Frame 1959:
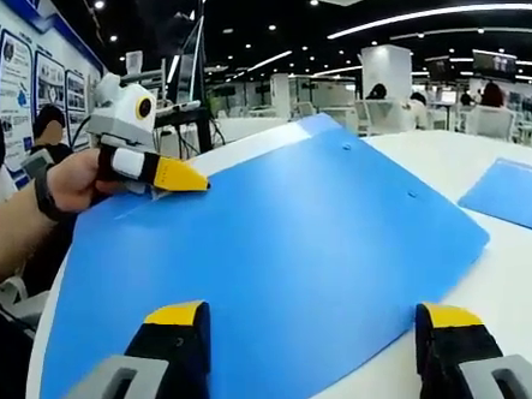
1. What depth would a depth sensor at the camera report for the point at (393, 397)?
About 2.9 inches from the camera.
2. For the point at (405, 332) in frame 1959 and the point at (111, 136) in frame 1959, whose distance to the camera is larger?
The point at (111, 136) in frame 1959 lies farther out.
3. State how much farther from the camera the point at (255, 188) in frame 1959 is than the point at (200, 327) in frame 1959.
by 4.9 inches
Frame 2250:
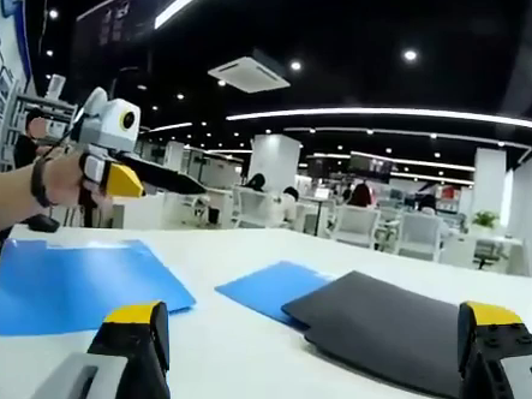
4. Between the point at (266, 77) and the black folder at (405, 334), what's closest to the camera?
The black folder at (405, 334) sits closer.
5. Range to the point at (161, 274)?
Around 15.3 inches.
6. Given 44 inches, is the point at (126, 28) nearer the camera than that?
yes
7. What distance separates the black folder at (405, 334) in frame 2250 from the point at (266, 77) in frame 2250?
That's roughly 145.1 inches.
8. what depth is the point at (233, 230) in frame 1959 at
It's about 7.3 inches away.
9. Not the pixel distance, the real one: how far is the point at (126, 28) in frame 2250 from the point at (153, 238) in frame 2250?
Close to 28.8 inches.
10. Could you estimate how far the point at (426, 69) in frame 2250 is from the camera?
That's 98.4 inches.
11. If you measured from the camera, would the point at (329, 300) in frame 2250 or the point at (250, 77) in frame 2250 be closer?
The point at (329, 300) in frame 2250 is closer.
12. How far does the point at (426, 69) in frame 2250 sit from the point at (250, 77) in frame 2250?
My estimate is 98.6 inches.
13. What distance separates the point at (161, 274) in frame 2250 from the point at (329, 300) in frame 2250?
roughly 11.1 inches
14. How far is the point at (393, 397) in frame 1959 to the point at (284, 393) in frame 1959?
1.9 inches or so.
